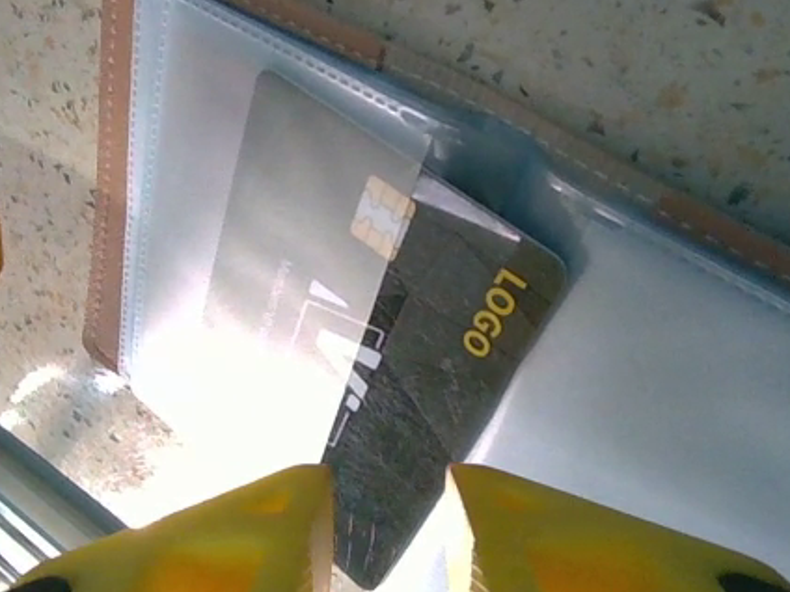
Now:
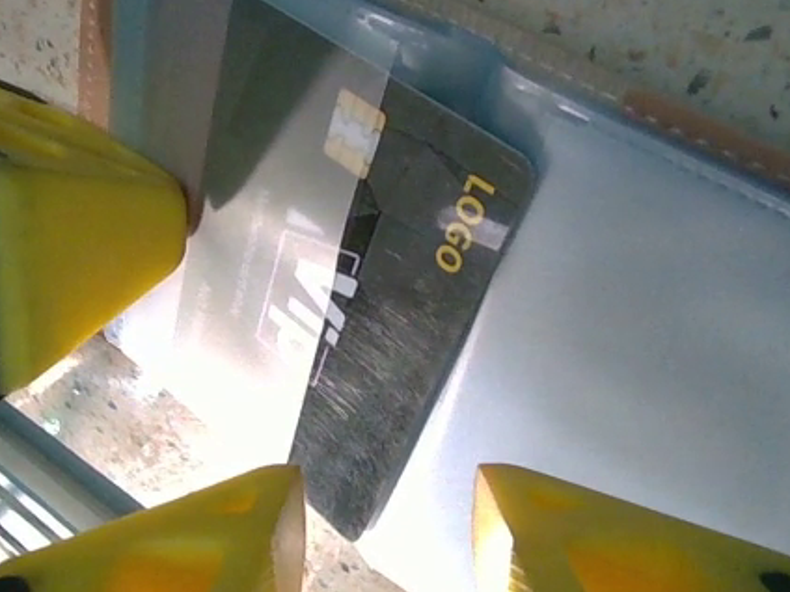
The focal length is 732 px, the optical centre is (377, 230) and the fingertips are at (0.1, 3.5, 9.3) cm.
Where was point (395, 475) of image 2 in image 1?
[411, 534]
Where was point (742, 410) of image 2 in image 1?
[768, 505]
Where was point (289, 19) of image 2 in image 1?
[315, 102]
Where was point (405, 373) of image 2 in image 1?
[428, 443]
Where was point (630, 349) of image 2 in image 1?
[661, 441]
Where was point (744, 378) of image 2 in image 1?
[771, 477]
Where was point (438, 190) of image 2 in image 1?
[468, 279]
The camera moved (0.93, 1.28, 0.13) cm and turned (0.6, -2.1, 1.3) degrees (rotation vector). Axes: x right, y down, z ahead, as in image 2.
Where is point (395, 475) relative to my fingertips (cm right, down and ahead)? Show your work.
In image 1: (411, 534)
Lens distortion: small
Without the rotation = (411, 534) rotated by (-0.6, 2.1, -1.3) degrees = (445, 543)
Shift in y = 543 - 475 = 68 px
Pixels from centre = 543 - 230 = 313 px
Depth = (focal length * move down - pixels from centre * move ahead) / shift = (732 * 1.28 - 313 * 0.13) / 68 = (936.96 - 40.69) / 68 = 896.27 / 68 = 13.2 cm
Right of the camera = (x - centre x) * depth / focal length = (395 - 377) * 13.2 / 732 = 0.3 cm
Down from the camera = (y - centre y) * depth / focal length = (475 - 230) * 13.2 / 732 = 4.4 cm
Offset = (right, down, depth) - fingertips = (0.3, 4.4, 13.2) - (0.1, 3.5, 9.3) = (0.2, 0.9, 3.9) cm
If I closed now, would that point be between the fingertips? no
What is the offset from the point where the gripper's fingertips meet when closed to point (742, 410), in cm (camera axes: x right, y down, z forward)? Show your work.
In image 1: (768, 505)
Lens distortion: small
Without the rotation = (768, 505) rotated by (-0.6, 2.1, -1.3) degrees = (811, 510)
Shift in y = 510 - 410 = 100 px
Pixels from centre = 510 - 230 = 280 px
Depth = (focal length * move down - pixels from centre * move ahead) / shift = (732 * 1.28 - 280 * 0.13) / 100 = (936.96 - 36.4) / 100 = 900.56 / 100 = 9.0 cm
Right of the camera = (x - centre x) * depth / focal length = (742 - 377) * 9.0 / 732 = 4.5 cm
Down from the camera = (y - centre y) * depth / focal length = (410 - 230) * 9.0 / 732 = 2.2 cm
Offset = (right, down, depth) - fingertips = (4.5, 2.2, 9.0) - (0.1, 3.5, 9.3) = (4.4, -1.3, -0.3) cm
If I closed now, would that point be between the fingertips? maybe
